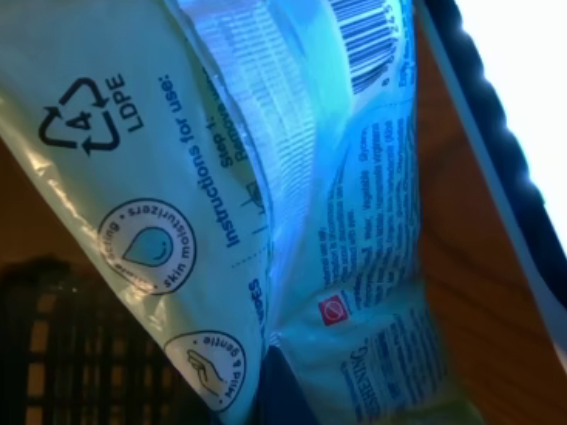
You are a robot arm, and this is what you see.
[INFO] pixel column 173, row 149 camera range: 75 mm
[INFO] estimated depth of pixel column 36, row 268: 451 mm
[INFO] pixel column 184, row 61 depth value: 75 mm
